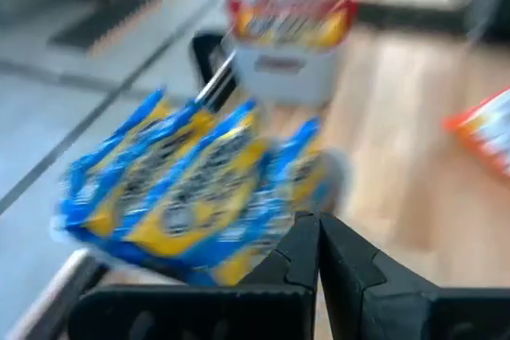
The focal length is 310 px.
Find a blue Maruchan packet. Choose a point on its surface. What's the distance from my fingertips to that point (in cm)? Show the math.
Where the fingertips would meet: pixel (321, 226), depth ≈ 11.0 cm
Blue Maruchan packet: pixel (113, 189), depth ≈ 18.9 cm
Ahead = object depth - fingertip depth = 18.9 - 11.0 = 7.9 cm
Right of the fingertips ≈ -12.2 cm
Down from the fingertips ≈ -0.9 cm
Distance = sqrt(ahead^2 + right^2 + down^2) = sqrt(7.9^2 + (-12.2)^2 + (-0.9)^2) = 14.6 cm
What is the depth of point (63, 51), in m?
2.112
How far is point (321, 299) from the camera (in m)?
0.250
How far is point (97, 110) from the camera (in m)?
1.720
